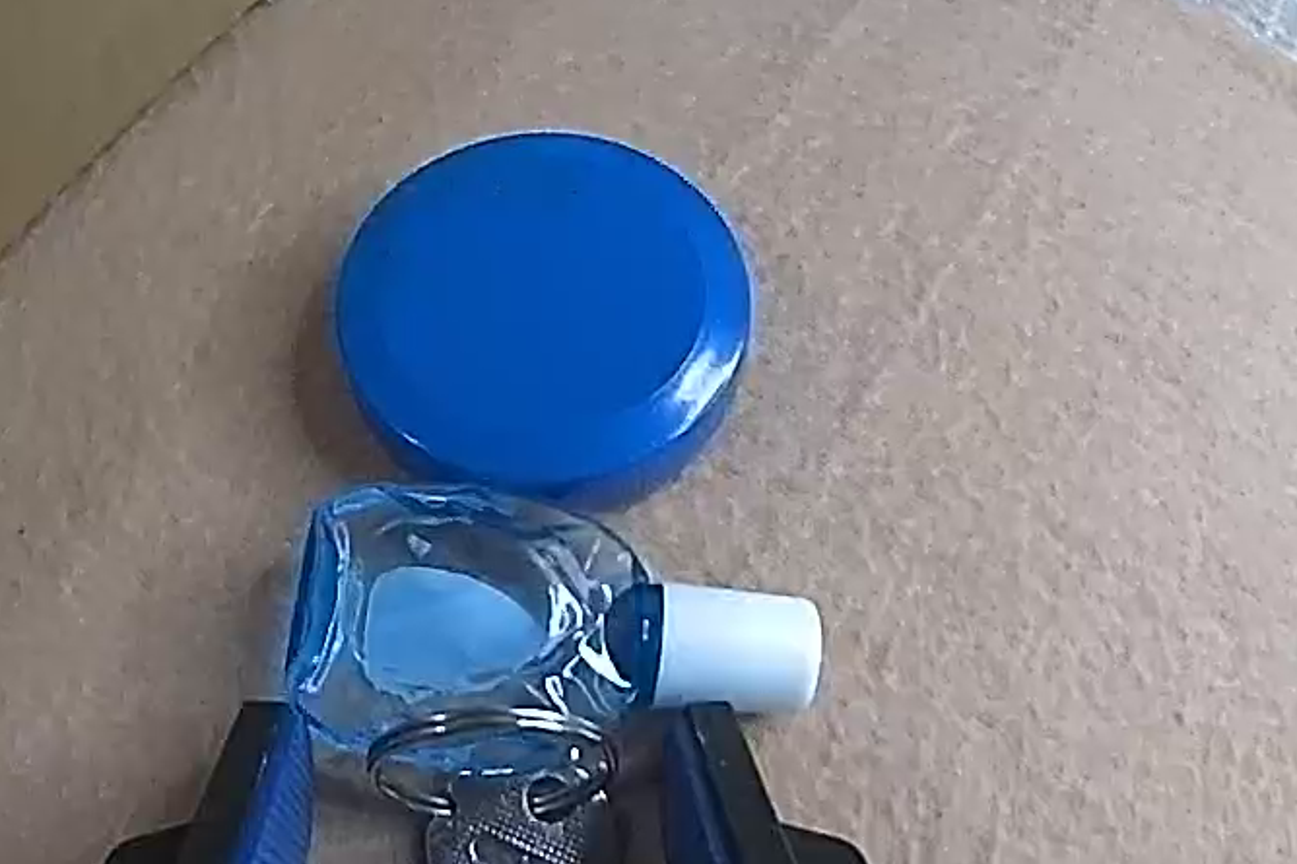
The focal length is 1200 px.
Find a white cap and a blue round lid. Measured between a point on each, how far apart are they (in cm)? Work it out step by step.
White cap: pixel (750, 651), depth ≈ 11.9 cm
Blue round lid: pixel (546, 309), depth ≈ 13.9 cm
Gap in the image plane ≈ 4.2 cm
Depth gap = 13.9 − 11.9 = 2.0 cm
Straight-line distance = √(gap in the image plane² + depth gap²) = √(4.2² + 2.0²) = 4.7 cm
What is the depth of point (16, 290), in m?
0.162
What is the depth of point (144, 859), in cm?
9.4
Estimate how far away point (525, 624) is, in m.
0.120
